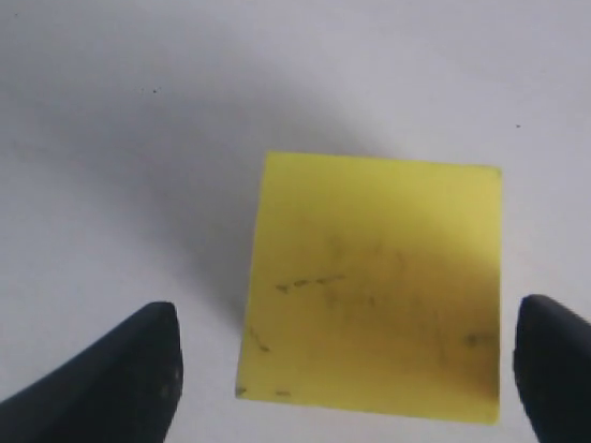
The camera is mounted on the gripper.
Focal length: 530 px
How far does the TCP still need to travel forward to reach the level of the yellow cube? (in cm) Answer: 0.5
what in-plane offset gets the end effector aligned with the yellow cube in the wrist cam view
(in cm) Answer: right: 0.6; up: 0.3
